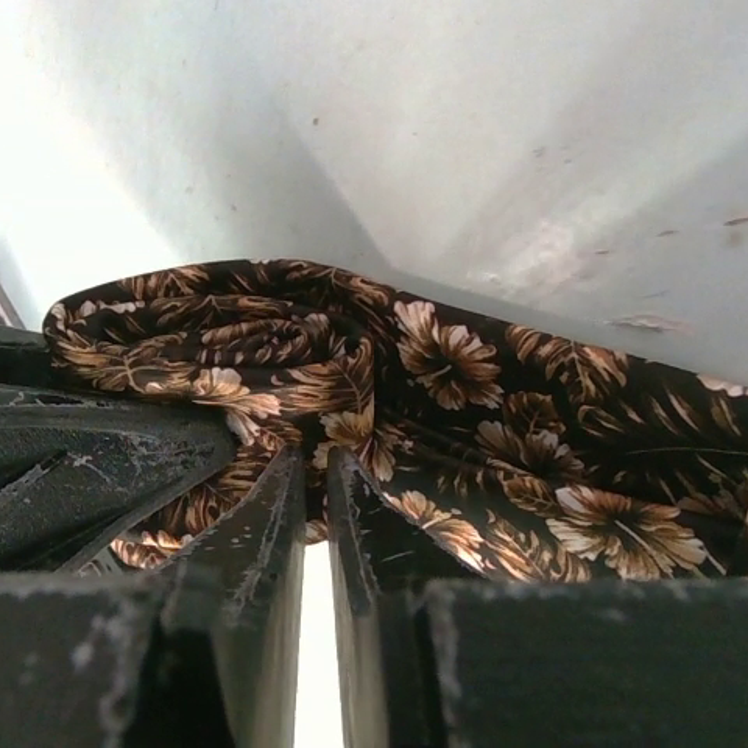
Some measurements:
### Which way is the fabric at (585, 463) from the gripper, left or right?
Right

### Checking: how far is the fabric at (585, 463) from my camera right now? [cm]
Roughly 11.2 centimeters

